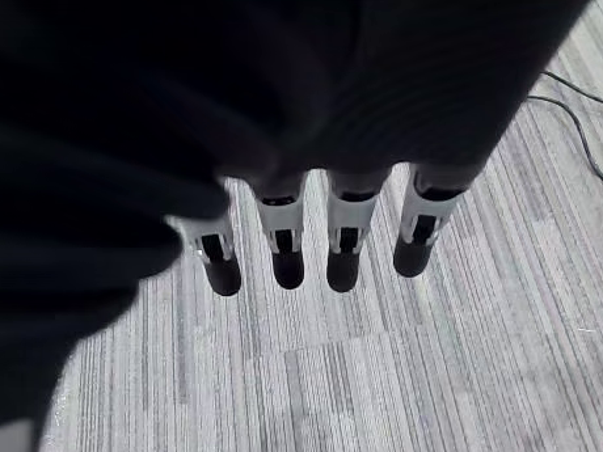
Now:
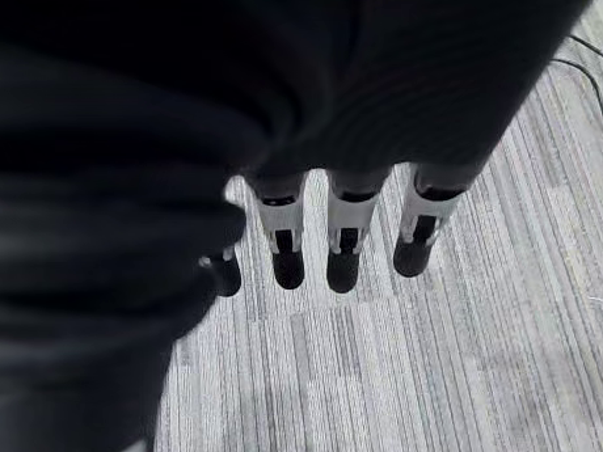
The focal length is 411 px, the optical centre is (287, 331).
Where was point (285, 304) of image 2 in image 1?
[279, 341]
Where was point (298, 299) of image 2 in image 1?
[291, 335]
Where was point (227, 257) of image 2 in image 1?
on the gripper
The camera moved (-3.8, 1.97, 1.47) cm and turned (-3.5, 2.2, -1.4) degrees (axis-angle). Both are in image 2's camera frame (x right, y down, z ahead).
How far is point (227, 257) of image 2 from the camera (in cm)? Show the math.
Same point in image 1: it moves with the camera, so can't triangulate
Depth ≈ 21.2 cm
